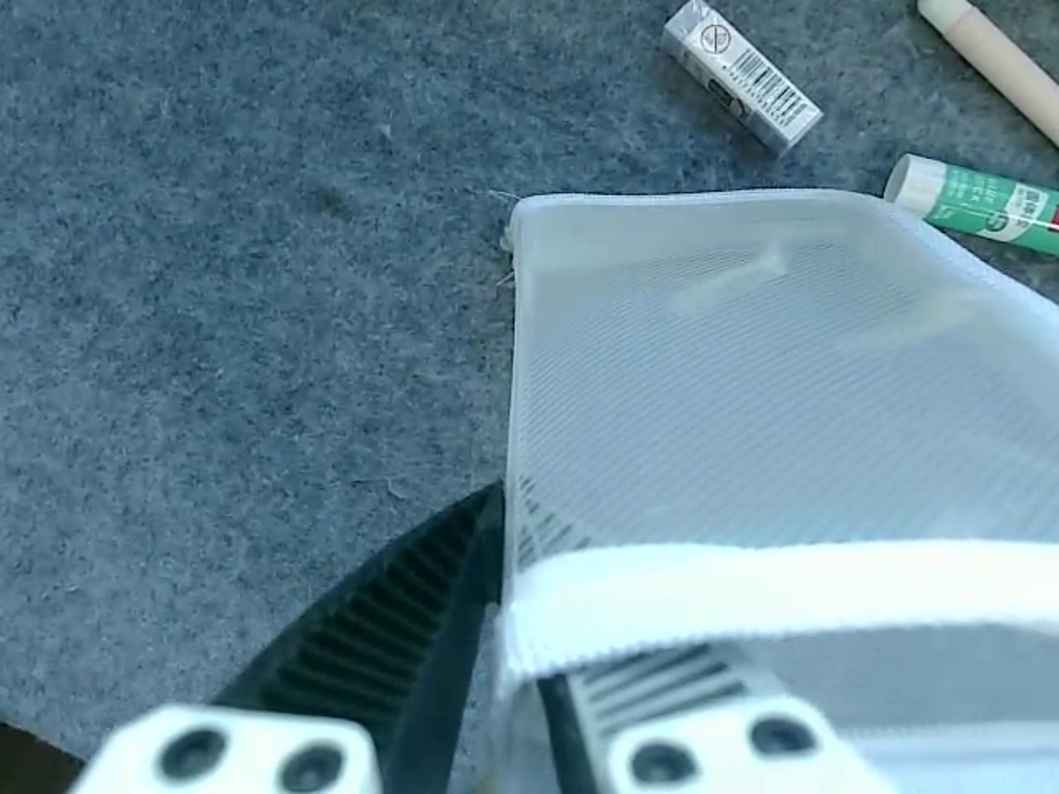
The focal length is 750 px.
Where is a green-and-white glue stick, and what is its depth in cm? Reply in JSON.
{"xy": [962, 199], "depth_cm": 23.4}
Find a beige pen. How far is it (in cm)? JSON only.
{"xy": [1013, 73], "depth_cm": 23.7}
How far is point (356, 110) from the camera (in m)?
0.267
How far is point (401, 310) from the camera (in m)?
0.268
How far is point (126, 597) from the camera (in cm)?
28.0
